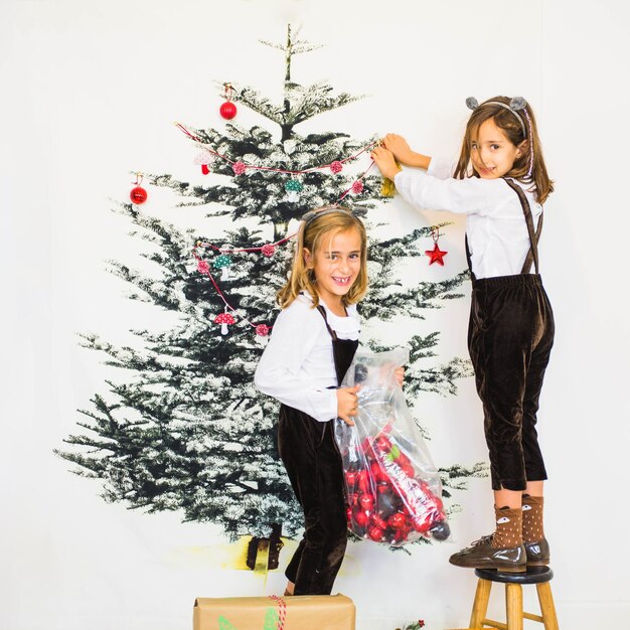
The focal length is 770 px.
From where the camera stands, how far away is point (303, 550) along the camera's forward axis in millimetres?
2146

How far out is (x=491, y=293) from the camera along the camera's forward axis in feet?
6.89

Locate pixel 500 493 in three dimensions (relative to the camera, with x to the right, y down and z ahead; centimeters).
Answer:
(50, 48, 207)

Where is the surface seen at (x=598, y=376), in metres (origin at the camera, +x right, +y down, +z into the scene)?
(0.92, 0.20, 2.49)

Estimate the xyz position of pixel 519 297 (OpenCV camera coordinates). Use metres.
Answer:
(0.55, -0.05, 2.08)

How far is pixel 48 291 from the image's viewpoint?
242 centimetres

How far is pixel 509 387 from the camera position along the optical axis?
2.06 meters

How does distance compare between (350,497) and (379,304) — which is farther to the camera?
(379,304)

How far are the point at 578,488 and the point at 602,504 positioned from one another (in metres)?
0.10

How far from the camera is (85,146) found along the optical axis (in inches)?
95.1

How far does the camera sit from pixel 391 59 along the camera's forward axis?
2436mm

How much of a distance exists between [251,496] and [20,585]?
2.55 ft

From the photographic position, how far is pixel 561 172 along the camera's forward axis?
247 centimetres

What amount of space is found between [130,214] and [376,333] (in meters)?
0.86

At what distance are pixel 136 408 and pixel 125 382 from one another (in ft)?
0.28

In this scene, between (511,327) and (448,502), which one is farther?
(448,502)

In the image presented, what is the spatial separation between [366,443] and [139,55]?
54.5 inches

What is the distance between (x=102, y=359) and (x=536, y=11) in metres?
1.77

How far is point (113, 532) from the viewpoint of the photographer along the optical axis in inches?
95.4

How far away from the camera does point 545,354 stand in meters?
2.15
